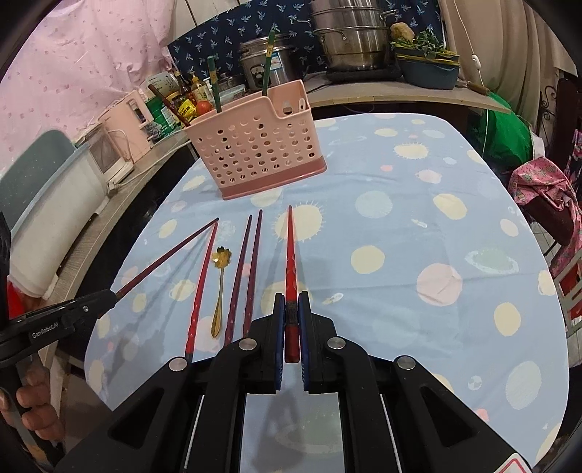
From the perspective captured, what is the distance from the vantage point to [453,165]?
0.907 ft

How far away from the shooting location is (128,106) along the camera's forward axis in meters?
0.520

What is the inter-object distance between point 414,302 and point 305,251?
0.130 metres

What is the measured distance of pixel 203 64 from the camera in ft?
2.973

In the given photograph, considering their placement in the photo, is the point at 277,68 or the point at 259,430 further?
the point at 277,68

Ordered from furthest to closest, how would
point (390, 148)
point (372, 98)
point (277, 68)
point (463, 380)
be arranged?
point (277, 68)
point (372, 98)
point (390, 148)
point (463, 380)

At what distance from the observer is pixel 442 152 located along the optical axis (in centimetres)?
30.4

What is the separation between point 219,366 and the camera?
0.061 meters

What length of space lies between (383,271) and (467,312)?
9.6 centimetres

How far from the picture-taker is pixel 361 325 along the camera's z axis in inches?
7.19

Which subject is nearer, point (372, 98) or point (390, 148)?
point (390, 148)

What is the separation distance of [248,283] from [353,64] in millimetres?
803

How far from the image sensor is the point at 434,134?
35.1 centimetres

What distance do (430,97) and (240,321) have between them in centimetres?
70.2

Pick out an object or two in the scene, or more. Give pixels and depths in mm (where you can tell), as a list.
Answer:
- tablecloth (400, 255): 212 mm
- bright red chopstick (290, 255)

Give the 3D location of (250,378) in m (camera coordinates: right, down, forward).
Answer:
(-0.014, 0.044, 0.063)

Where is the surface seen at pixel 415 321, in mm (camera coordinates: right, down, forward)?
(107, 67, 167)

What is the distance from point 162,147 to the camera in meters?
0.600
